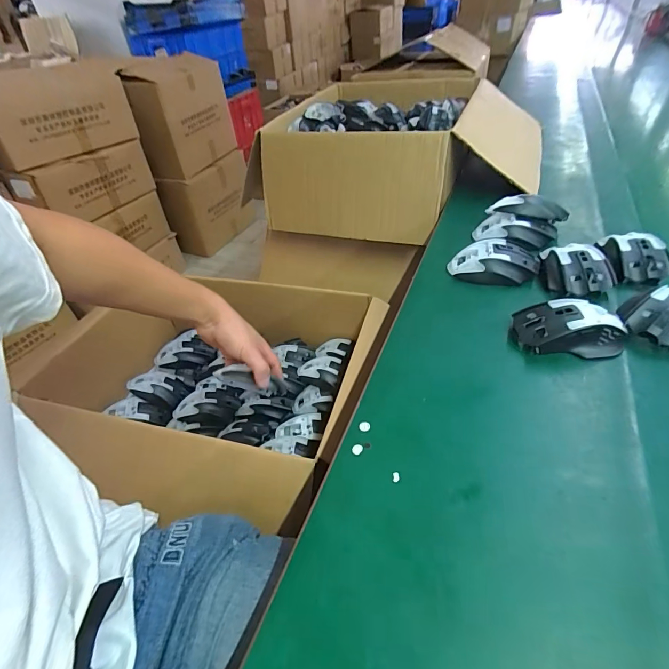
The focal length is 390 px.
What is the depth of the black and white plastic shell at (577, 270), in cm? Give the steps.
Edges: (539, 274), (614, 274)
Real size: about 9.7 cm
Apparent size = 614 - 539 = 75 px
Distance from the camera = focal length * real size / apparent size = 390 * 9.7 / 75 = 50.4 cm
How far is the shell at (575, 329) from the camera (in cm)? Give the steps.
Edges: (511, 321), (628, 334)
Real size: about 13.0 cm
Apparent size = sqrt((628 - 511)^2 + (334 - 321)^2) = 118 px
Distance from the camera = focal length * real size / apparent size = 390 * 13.0 / 118 = 43.0 cm
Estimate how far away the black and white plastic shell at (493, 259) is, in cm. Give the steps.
Edges: (448, 262), (539, 268)
Real size: about 12.7 cm
Apparent size = sqrt((539 - 448)^2 + (268 - 262)^2) = 91 px
Distance from the camera = focal length * real size / apparent size = 390 * 12.7 / 91 = 54.4 cm
